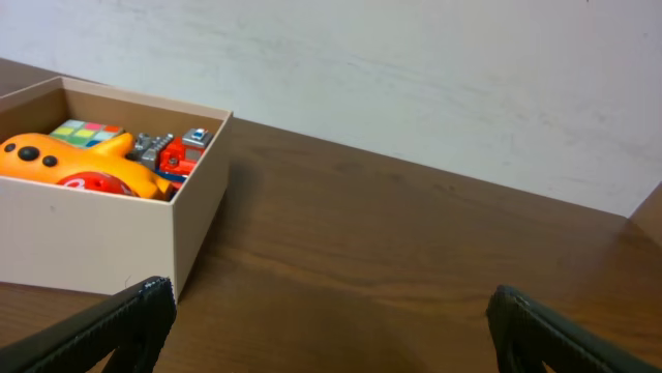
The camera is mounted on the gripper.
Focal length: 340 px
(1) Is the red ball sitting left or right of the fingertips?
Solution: Left
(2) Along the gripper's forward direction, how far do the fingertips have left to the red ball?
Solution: Around 16.0 centimetres
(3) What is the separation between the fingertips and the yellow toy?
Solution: Around 29.7 centimetres
